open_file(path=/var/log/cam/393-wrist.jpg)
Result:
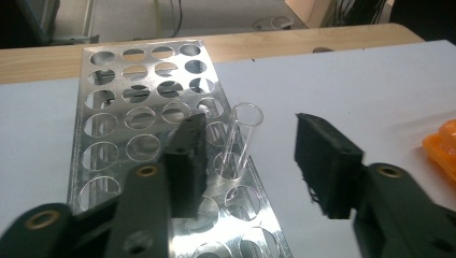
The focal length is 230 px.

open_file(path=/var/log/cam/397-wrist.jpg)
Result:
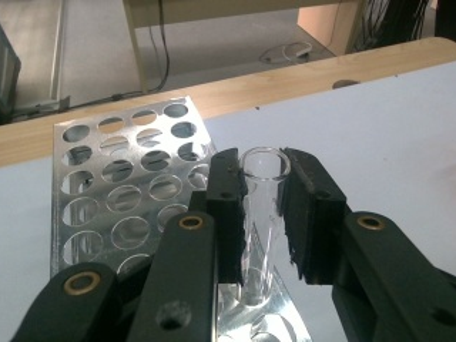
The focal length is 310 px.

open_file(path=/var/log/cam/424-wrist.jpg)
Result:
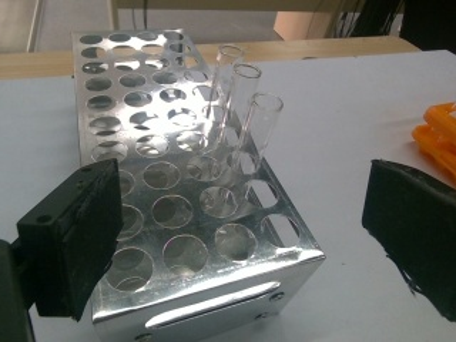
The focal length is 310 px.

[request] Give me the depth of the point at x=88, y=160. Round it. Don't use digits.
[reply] Sixteen centimetres
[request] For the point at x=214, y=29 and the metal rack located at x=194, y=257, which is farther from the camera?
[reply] The point at x=214, y=29
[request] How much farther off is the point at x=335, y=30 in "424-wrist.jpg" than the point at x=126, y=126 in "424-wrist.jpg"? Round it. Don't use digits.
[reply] One hundred fifty-five centimetres
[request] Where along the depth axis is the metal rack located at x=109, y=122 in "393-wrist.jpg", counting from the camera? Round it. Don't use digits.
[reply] Fifteen centimetres
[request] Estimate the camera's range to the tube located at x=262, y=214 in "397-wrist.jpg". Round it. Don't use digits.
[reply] Ten centimetres
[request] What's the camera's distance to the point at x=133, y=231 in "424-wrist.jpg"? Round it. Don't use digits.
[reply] Fourteen centimetres
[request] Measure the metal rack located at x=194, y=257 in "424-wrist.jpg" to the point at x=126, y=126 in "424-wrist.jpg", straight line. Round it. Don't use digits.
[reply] Ten centimetres
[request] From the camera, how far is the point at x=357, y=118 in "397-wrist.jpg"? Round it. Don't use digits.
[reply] Thirty-four centimetres
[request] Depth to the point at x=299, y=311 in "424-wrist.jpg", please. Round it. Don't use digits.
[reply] Twenty centimetres
